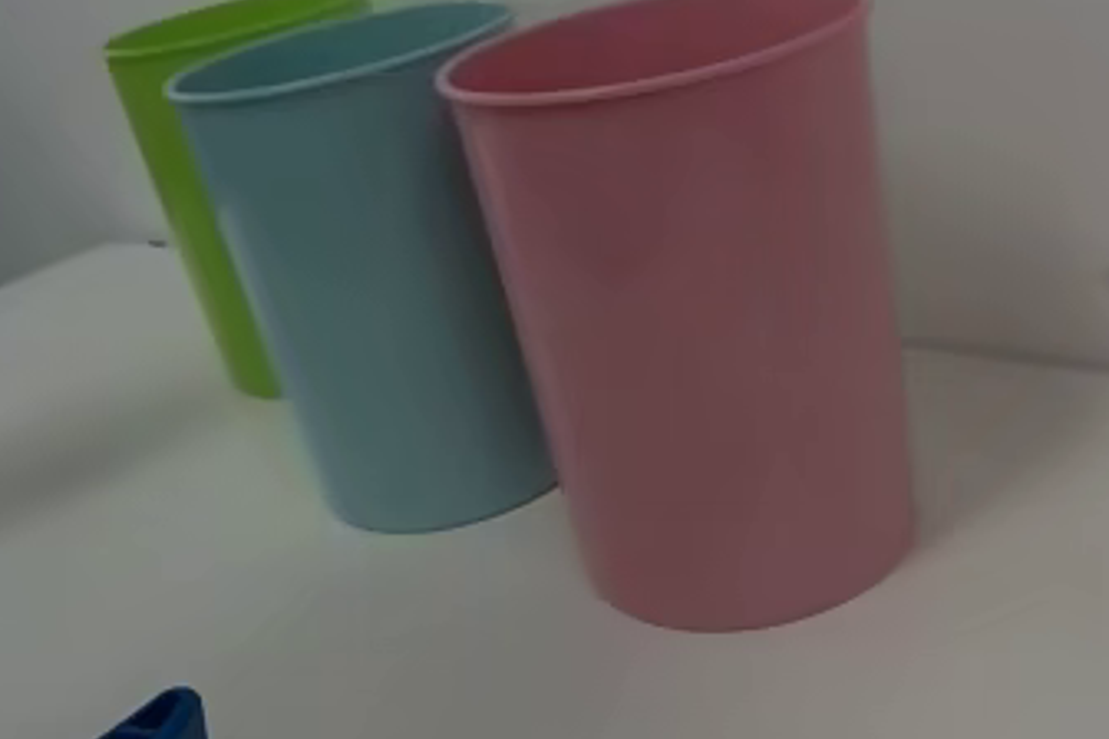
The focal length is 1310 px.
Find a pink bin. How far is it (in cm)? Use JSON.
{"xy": [691, 252], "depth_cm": 42.6}
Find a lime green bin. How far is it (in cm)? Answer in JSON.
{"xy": [136, 84], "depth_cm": 73.7}
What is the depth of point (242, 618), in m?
0.574
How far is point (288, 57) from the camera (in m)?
0.652
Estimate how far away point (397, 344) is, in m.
0.562
